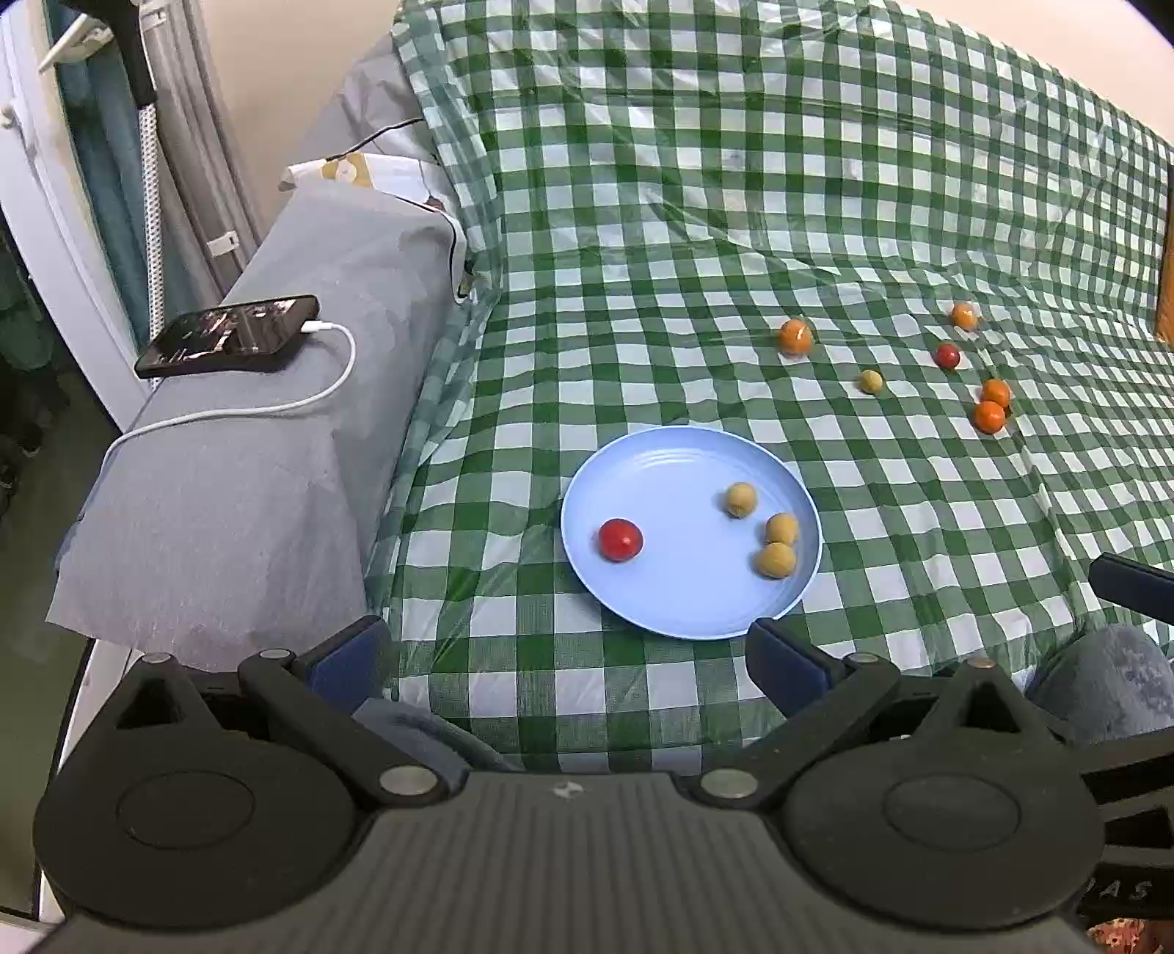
Horizontally in the photo, is the path from the orange fruit at (x=795, y=336) to the grey-covered cushion at (x=241, y=500) to the right or to the left? Format: JSON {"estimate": "left"}
The blue plate at (x=662, y=470) is the target. Which way does the phone have to move in the image to reach it, right or left? Format: JSON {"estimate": "right"}
what's the camera-frame offset from the green-and-white checked cloth at (x=734, y=183) to the grey-covered cushion at (x=241, y=500) (left/right, up/down, forward/back)? (in inches) Use signs: + is right and down and forward. Format: JSON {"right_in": -15.9, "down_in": 16.2, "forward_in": -13.8}
